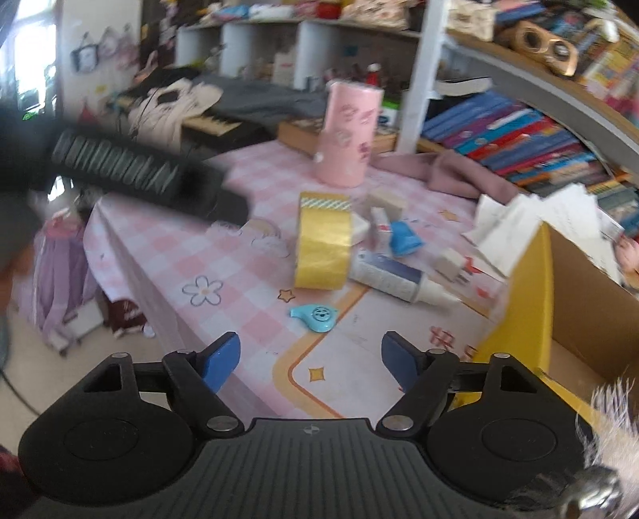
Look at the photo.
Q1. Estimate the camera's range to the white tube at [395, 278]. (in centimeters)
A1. 27.7

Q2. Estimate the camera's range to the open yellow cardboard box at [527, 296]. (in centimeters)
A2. 18.3

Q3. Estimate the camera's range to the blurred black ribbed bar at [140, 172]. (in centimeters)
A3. 7.9

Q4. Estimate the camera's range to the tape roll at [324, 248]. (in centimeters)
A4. 24.0

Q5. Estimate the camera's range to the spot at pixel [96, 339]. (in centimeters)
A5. 95.6

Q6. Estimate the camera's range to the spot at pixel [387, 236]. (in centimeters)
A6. 33.2

